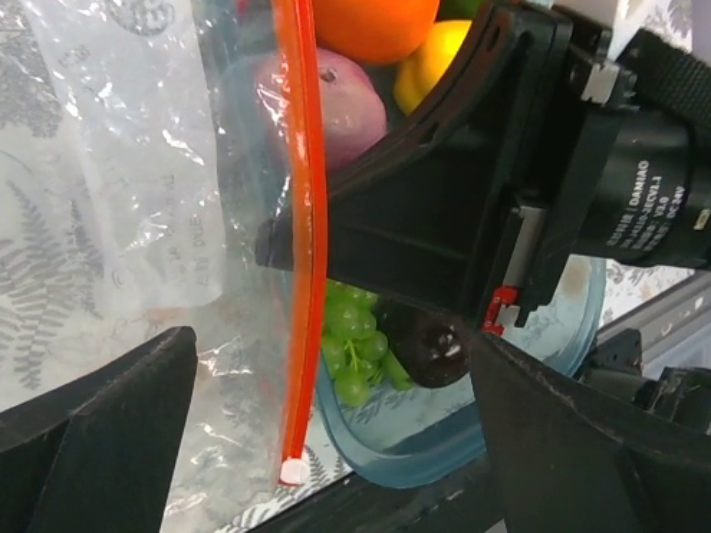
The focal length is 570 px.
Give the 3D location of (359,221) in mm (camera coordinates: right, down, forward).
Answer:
(1, -16, 201)

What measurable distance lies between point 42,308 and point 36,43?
12.3 centimetres

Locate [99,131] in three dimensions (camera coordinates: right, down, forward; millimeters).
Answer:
(-126, -67, 273)

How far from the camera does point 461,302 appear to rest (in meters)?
0.202

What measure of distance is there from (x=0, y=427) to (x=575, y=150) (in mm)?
149

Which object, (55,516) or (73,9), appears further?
(73,9)

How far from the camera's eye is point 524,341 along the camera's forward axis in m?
0.487

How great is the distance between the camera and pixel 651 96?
0.545ft

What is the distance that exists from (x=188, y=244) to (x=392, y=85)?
0.506 feet

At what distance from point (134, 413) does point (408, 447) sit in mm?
345

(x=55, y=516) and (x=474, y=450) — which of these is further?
(x=474, y=450)

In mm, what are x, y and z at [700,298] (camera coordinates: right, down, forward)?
(411, 38, 680)

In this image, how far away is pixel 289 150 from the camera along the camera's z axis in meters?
0.191

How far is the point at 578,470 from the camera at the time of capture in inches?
3.28

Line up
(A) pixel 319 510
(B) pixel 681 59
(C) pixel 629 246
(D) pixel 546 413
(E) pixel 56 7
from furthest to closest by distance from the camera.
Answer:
(A) pixel 319 510, (E) pixel 56 7, (C) pixel 629 246, (B) pixel 681 59, (D) pixel 546 413

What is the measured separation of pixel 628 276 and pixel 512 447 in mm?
526

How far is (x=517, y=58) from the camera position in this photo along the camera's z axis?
0.161 meters

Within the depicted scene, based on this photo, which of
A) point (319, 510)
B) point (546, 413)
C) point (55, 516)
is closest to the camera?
point (55, 516)

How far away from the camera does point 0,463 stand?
6.2 centimetres

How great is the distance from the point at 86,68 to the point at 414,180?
0.592 feet

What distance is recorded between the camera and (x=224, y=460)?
0.333 metres

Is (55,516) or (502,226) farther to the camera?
(502,226)

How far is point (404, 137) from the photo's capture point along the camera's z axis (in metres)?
0.194
